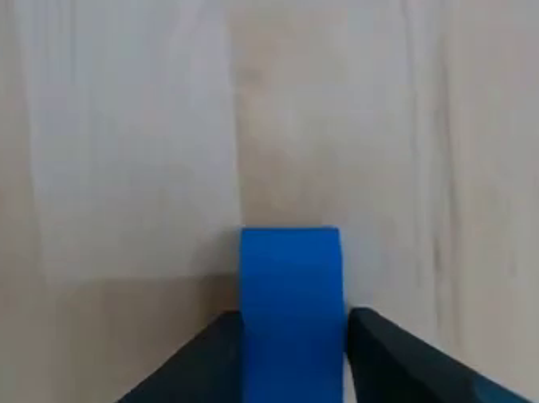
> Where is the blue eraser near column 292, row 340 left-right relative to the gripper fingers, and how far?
4 millimeters to the left, roughly.
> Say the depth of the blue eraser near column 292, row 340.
Depth: 87 millimeters.
